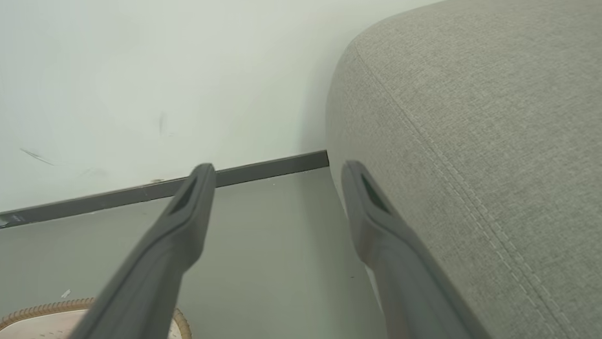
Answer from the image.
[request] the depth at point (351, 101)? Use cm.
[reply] 35.5
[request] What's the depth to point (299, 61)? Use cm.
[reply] 51.4
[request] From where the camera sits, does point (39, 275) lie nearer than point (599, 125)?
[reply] No.
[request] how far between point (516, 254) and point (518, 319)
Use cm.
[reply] 3.2
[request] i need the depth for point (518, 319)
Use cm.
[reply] 17.3
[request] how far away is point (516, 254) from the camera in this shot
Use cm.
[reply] 18.2
